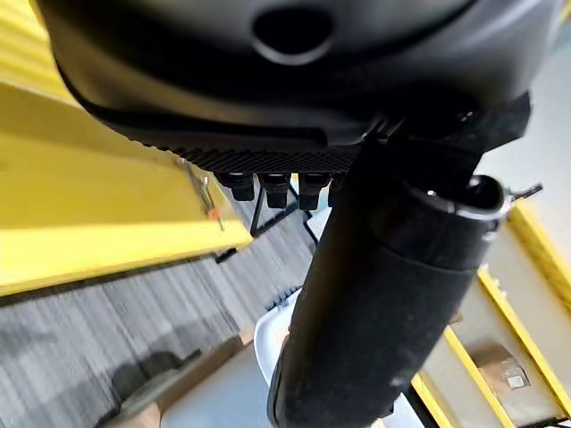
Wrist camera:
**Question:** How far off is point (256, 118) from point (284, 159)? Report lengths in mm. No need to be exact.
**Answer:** 22 mm.

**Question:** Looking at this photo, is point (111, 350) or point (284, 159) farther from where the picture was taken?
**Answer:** Point (111, 350).

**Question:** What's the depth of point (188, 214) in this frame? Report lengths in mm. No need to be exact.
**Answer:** 765 mm.

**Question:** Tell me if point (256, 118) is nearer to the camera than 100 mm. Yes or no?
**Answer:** Yes.

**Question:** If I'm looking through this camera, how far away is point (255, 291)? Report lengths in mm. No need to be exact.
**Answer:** 1130 mm.

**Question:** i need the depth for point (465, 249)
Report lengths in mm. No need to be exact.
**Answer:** 64 mm.

